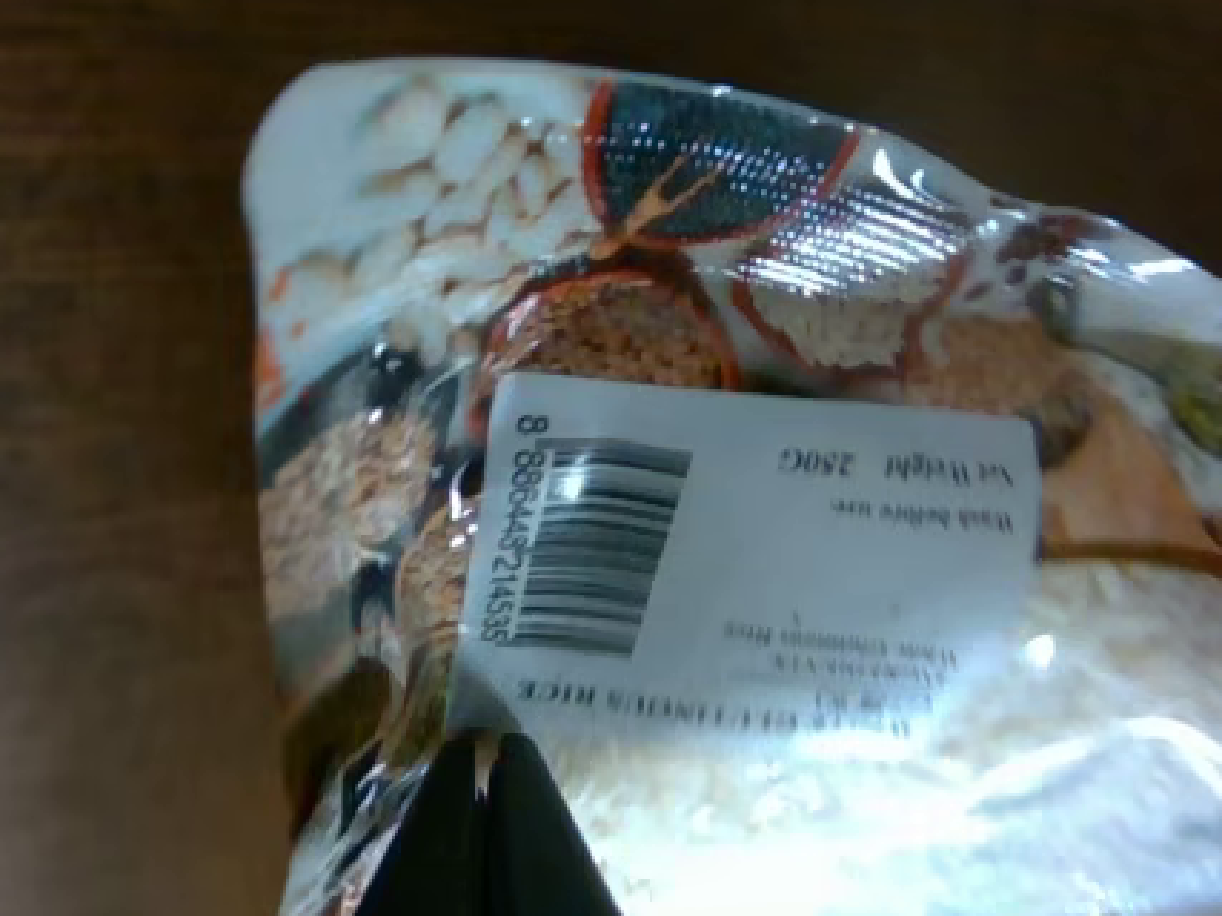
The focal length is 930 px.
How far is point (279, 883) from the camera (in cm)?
11.1
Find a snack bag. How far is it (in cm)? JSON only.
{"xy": [814, 488], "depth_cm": 8.5}
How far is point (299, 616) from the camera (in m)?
0.088
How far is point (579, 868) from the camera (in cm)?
6.8
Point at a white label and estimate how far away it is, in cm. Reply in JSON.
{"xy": [751, 579], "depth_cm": 8.7}
